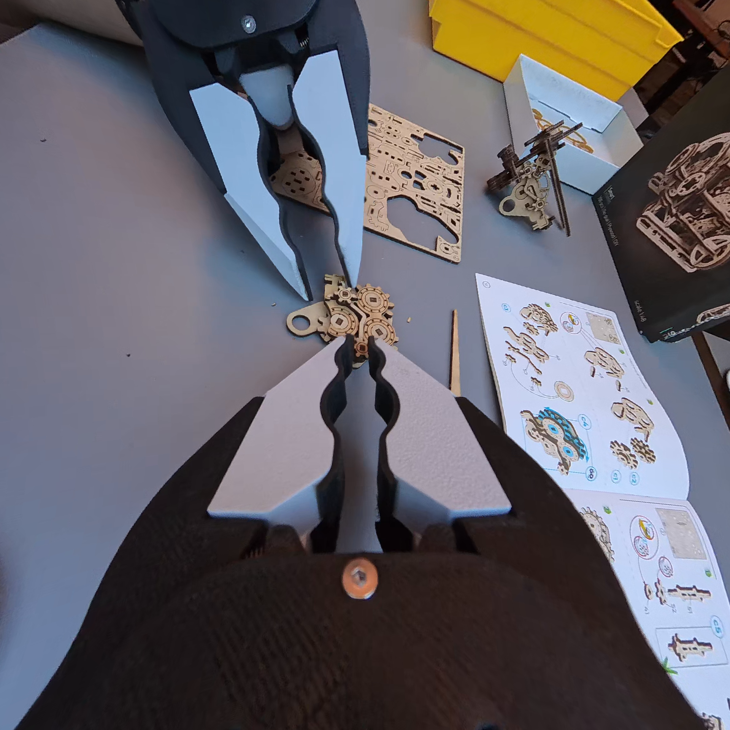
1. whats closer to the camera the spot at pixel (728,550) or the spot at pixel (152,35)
spot at pixel (152,35)
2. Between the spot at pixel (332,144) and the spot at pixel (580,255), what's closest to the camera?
spot at pixel (332,144)
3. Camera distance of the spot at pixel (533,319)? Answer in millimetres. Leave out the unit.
234
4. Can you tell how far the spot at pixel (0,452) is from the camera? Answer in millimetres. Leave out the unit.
115
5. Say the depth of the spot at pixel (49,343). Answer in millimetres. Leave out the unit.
135
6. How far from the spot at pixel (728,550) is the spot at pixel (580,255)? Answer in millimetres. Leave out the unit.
246
